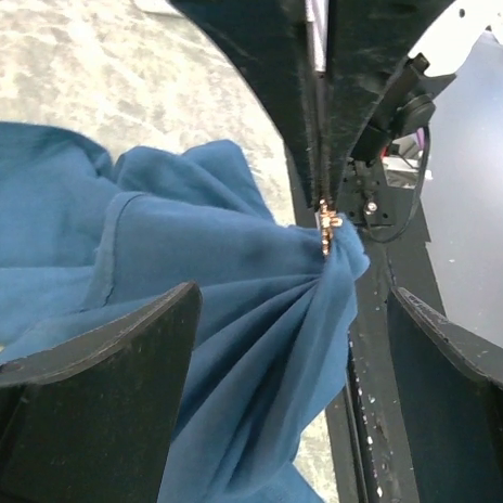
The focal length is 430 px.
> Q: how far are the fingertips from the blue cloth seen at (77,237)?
About 23.9 centimeters.
